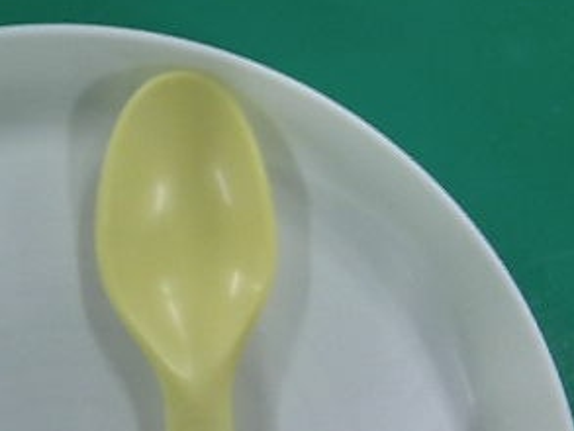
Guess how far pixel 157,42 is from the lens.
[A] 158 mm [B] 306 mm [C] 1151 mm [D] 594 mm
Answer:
A
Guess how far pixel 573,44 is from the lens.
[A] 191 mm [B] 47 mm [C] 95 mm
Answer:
A
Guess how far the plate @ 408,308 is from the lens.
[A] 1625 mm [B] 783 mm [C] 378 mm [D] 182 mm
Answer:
D
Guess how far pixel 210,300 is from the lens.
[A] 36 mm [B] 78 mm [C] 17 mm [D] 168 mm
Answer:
D
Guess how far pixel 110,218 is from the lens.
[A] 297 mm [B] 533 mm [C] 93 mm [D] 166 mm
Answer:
D
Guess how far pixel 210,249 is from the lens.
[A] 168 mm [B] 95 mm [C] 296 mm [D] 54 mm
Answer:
A
